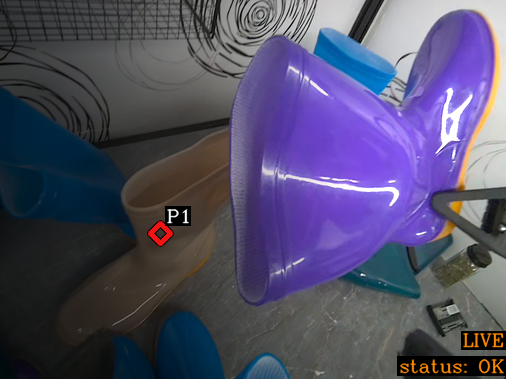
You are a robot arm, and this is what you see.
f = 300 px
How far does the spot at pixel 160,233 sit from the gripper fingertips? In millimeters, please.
235
